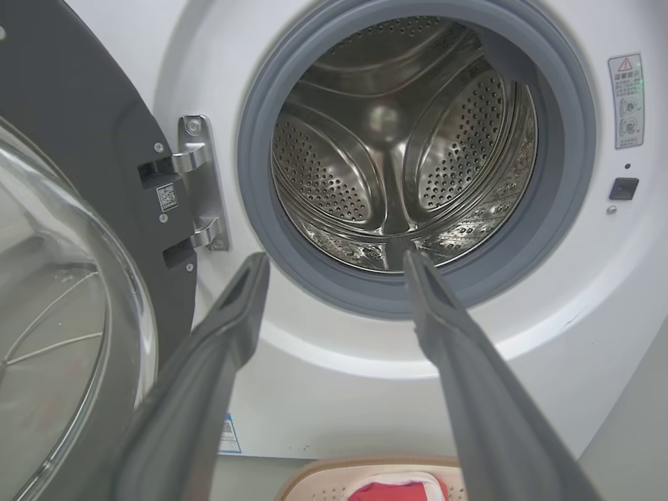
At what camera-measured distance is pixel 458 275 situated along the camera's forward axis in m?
0.43

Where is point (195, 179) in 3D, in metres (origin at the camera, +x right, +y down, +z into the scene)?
(-0.135, -0.070, 0.337)

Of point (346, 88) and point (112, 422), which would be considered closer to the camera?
point (112, 422)

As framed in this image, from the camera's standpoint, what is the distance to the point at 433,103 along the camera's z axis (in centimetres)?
65.2

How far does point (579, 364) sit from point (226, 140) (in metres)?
0.48

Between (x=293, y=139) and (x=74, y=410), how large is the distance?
0.58m

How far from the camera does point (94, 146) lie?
228mm

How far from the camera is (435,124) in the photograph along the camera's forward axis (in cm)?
67.4

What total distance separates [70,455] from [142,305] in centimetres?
14.4

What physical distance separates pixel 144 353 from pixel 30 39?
7.39 inches

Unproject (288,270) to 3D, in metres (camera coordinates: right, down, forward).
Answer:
(-0.052, 0.023, 0.394)

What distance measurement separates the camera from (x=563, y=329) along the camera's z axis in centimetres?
38.8

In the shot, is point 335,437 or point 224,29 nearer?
point 224,29

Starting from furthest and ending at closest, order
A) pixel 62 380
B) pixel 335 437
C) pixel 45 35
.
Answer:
pixel 335 437
pixel 62 380
pixel 45 35

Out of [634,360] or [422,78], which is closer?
[634,360]

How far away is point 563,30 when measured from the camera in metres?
0.26

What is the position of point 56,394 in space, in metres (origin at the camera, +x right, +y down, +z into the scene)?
(-0.202, 0.105, 0.250)

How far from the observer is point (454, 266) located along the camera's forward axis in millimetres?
451

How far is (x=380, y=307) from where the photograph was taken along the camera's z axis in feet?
1.37

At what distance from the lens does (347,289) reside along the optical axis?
40.8 cm

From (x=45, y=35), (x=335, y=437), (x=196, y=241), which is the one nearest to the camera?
(x=45, y=35)

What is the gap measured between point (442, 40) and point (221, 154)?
1.566ft

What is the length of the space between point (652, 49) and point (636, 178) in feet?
0.38
